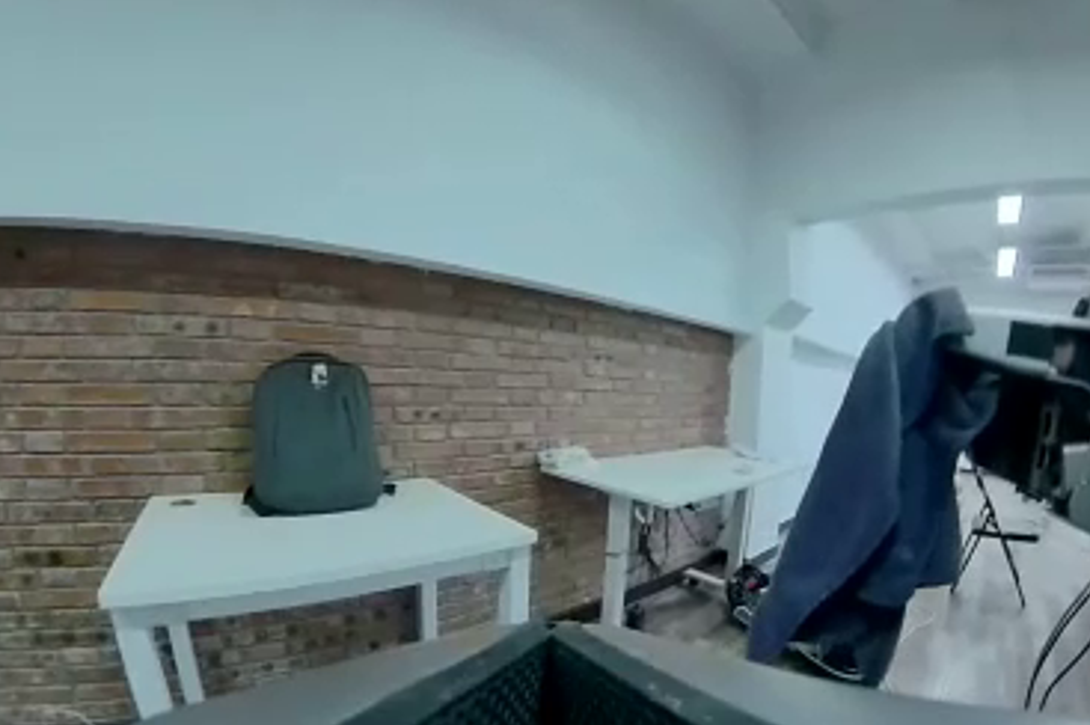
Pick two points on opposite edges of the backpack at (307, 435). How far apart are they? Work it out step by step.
Physical size ≈ 29.7 cm
Edges: (250, 435), (375, 435)
Size in pixels = 375 − 250 = 125 px
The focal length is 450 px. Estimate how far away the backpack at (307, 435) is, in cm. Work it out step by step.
Distance = focal length × physical size ÷ size in pixels = 450 × 29.7 ÷ 125 = 106.9 cm
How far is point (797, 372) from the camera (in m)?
2.828
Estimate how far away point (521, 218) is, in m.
1.402
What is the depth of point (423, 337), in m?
1.376
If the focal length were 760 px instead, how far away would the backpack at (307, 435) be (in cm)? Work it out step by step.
Distance = focal length × physical size ÷ size in pixels = 760 × 29.7 ÷ 125 = 180.6 cm
